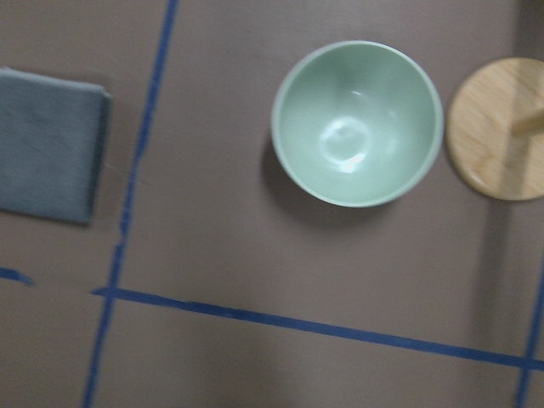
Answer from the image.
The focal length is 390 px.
- the surface at (143, 37) z-depth: 37.1 centimetres
- the surface at (487, 337) z-depth: 38.0 centimetres
- the surface at (17, 322) z-depth: 37.1 centimetres
- the surface at (65, 115) z-depth: 35.2 centimetres
- the surface at (206, 216) z-depth: 37.4 centimetres
